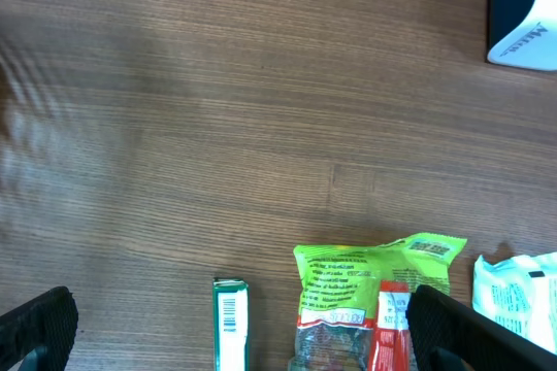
In image coordinates where x increases rightward, what sign, positive or negative, does the horizontal displacement from the packet near (x=342, y=271) to the printed barcode near (x=228, y=310) have?
[1] positive
[2] negative
Answer: [2] negative
In this photo, which way should my eyes move to go from the printed barcode near (x=228, y=310) to the packet near (x=342, y=271), right or left?
[1] left
[2] right
Answer: [2] right
